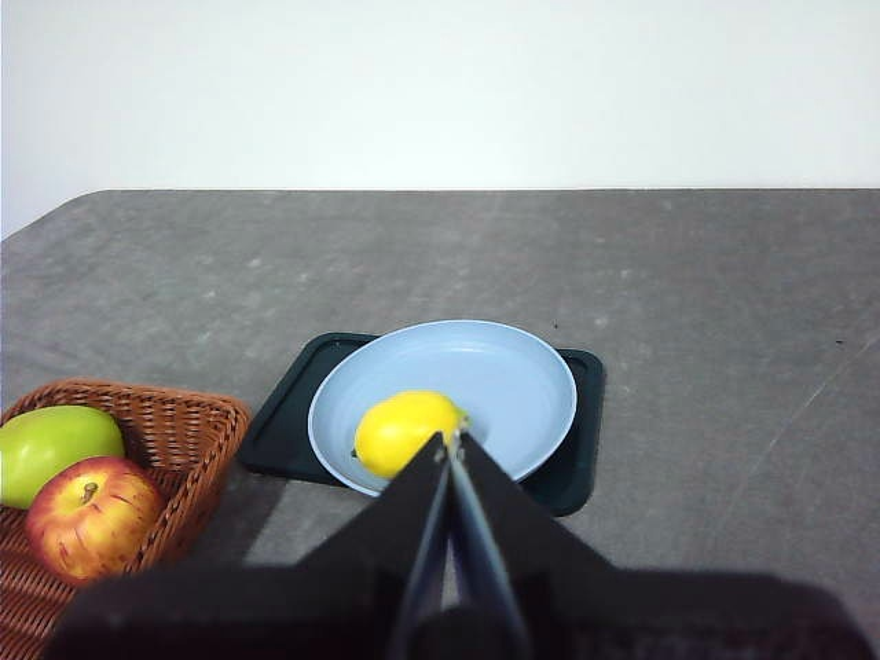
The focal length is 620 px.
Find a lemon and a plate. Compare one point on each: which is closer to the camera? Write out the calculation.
Lemon: at (402, 426), depth ≈ 40.4 cm
Plate: at (502, 380), depth ≈ 50.0 cm
Compare the depths: 40.4 < 50.0
Answer: lemon
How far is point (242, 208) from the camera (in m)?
0.857
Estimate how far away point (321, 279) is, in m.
0.682
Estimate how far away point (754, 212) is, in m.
0.692
